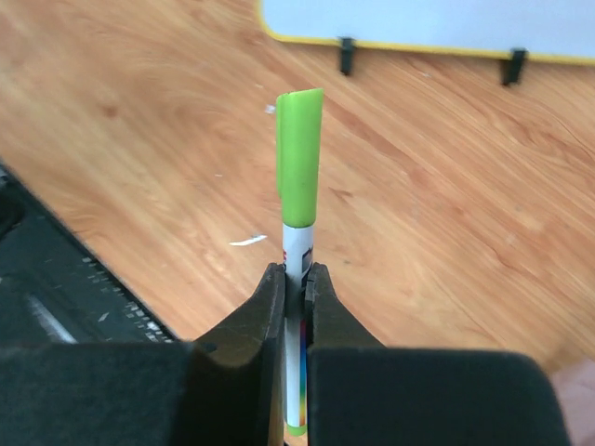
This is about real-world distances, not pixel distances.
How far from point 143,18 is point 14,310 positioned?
333mm

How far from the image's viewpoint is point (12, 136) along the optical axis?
0.441 m

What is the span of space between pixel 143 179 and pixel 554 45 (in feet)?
1.342

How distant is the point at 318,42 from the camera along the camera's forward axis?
1.269 ft

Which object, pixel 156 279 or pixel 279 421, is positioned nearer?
pixel 279 421

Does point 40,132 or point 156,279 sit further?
point 40,132

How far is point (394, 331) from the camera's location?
35.4 cm

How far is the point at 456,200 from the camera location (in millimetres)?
368

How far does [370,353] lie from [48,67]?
1.755 feet

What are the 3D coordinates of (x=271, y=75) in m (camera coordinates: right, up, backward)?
(-0.027, 0.153, -0.415)

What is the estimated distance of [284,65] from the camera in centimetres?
41.5

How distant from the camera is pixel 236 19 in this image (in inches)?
17.03

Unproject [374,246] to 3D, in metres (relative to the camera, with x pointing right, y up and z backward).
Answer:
(0.072, -0.022, -0.370)

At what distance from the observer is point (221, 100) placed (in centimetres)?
41.7

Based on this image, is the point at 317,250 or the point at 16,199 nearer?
the point at 317,250

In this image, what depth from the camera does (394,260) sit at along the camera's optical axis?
1.200 ft

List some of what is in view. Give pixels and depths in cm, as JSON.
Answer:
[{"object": "capped marker", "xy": [301, 167], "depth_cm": 11.6}]

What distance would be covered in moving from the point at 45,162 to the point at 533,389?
49.5 centimetres
